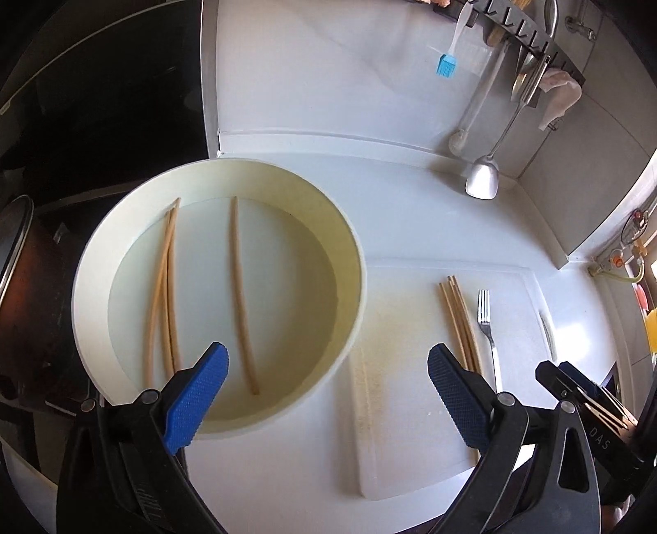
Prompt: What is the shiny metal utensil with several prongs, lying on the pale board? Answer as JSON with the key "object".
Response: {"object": "fork"}

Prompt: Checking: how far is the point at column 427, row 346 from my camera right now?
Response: 26.0 centimetres

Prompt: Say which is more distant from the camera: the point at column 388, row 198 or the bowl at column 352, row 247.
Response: the point at column 388, row 198

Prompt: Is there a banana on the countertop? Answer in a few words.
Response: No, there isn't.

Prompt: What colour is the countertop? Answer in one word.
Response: White

